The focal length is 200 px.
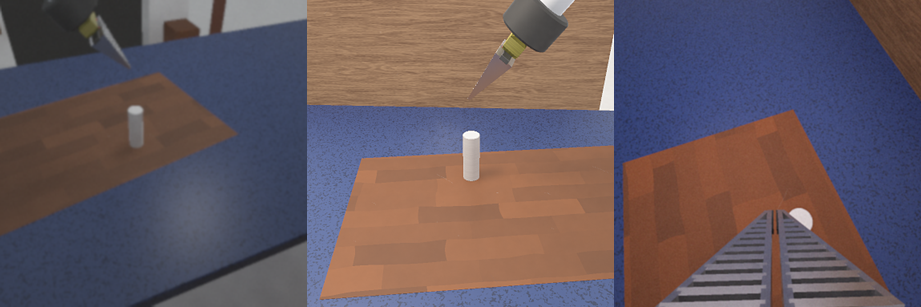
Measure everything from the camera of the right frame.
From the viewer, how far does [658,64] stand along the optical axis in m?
0.471

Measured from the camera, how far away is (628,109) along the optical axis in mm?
415

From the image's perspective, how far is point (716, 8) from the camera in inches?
22.32

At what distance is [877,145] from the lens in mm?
348

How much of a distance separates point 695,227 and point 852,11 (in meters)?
0.644

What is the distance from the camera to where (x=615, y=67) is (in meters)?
0.475

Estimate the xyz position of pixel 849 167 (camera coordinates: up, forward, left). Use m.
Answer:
(-0.024, 0.333, -0.137)

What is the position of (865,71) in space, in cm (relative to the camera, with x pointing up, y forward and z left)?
(17.8, 42.8, -21.5)

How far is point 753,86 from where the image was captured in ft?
1.395

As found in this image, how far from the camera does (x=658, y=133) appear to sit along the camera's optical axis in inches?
15.15

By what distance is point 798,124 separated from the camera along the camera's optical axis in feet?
1.234

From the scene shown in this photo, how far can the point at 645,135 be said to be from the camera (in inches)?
15.16

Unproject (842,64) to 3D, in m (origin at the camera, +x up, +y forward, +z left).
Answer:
(0.202, 0.443, -0.170)
